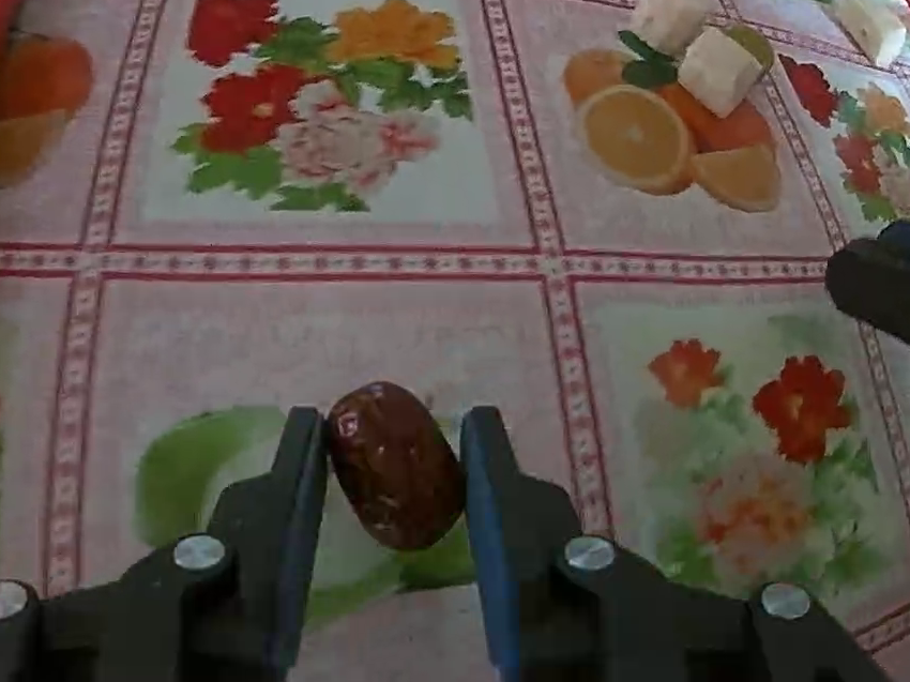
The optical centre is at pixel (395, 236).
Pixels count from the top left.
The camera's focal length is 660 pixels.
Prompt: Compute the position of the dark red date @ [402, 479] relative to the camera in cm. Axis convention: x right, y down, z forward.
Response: (0.2, 3.8, 10.9)

